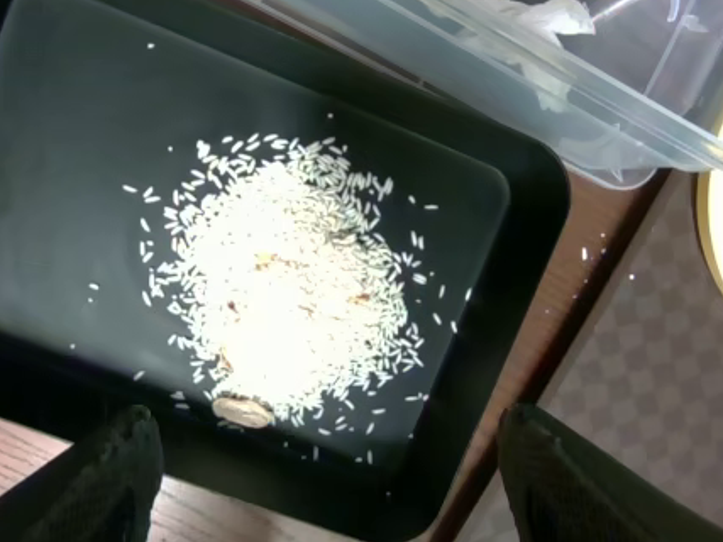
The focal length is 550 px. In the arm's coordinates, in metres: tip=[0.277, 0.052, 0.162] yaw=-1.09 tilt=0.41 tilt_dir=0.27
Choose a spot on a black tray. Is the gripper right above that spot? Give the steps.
Black tray: pixel (29, 80)
Spot straight below the gripper: (291, 289)
Offset right in the picture ~ -0.120 m
Offset up in the picture ~ 0.096 m
Picture right, in the arm's axes = (cos(yaw), sin(yaw)) = (cos(-1.09), sin(-1.09)) = (0.462, -0.887)
Picture up, in the arm's axes = (-sin(yaw), cos(yaw)) = (0.887, 0.462)
Move = offset right * picture right + offset up * picture up = -0.120 * (0.462, -0.887) + 0.096 * (0.887, 0.462) = (0.030, 0.151) m
Target = tip + move = (0.277, 0.052) + (0.030, 0.151) = (0.307, 0.203) m
Length of the move = sqrt(0.030**2 + 0.151**2) = 0.154 m
Lined up (within 0.02 m)? 0.154 >= 0.02, so no
